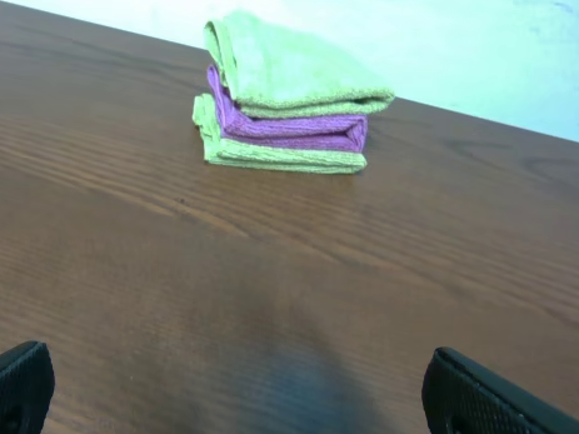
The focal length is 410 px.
Which side should the gripper move toward to increase its distance from the green cloth seen at (292, 76)?
=> Left.
Does the purple cloth seen at (334, 133) have to be shifted right or left in the frame to come in line with the gripper?
=> Left.
